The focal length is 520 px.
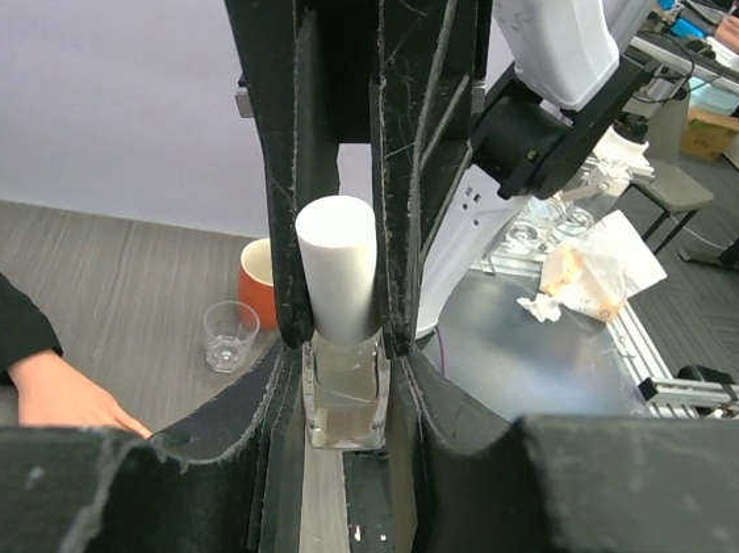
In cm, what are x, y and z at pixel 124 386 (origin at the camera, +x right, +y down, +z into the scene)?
(-27.9, 12.5, 57.6)

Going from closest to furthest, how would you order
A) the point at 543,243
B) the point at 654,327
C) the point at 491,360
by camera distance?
the point at 491,360
the point at 543,243
the point at 654,327

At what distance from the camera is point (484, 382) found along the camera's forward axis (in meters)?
0.745

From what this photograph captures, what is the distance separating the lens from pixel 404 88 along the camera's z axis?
0.346 feet

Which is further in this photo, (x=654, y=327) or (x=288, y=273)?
(x=654, y=327)

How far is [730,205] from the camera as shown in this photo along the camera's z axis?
11.502 ft

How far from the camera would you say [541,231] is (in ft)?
3.251

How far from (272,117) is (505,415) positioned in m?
0.682

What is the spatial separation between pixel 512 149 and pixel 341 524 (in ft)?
1.365

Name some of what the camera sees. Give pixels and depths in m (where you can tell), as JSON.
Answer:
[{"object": "white cap", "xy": [335, 265], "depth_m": 0.102}, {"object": "small clear bottle", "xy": [345, 397]}]

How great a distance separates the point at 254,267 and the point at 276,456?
0.585m

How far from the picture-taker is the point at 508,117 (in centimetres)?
43.2

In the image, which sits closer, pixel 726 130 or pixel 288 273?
pixel 288 273

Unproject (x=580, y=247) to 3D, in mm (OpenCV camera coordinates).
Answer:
(360, -49, 889)

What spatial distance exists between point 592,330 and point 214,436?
93.1 cm

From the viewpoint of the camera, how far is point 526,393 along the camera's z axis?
0.756m

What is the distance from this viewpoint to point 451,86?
0.467 ft

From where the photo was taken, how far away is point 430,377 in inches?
3.98
